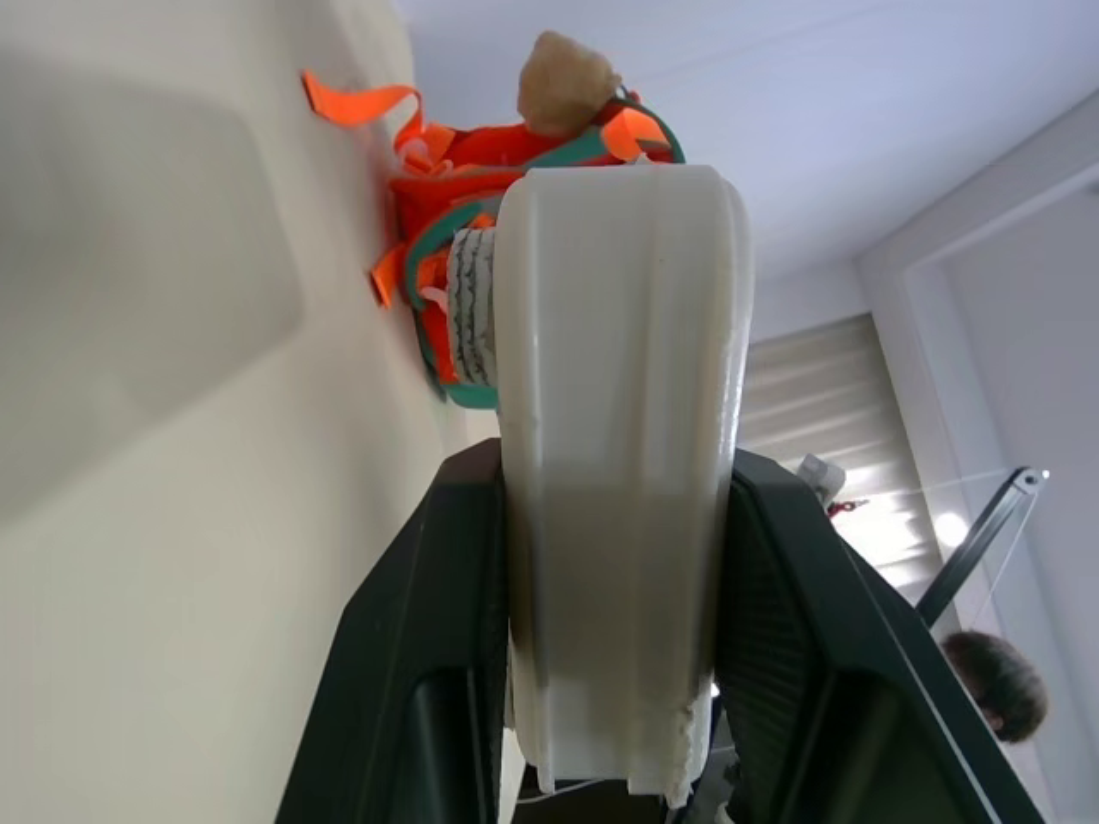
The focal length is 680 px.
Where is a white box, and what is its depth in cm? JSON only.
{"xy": [624, 464], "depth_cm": 7.5}
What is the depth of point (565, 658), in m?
0.08
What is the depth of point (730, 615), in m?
0.08
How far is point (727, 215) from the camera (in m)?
0.07
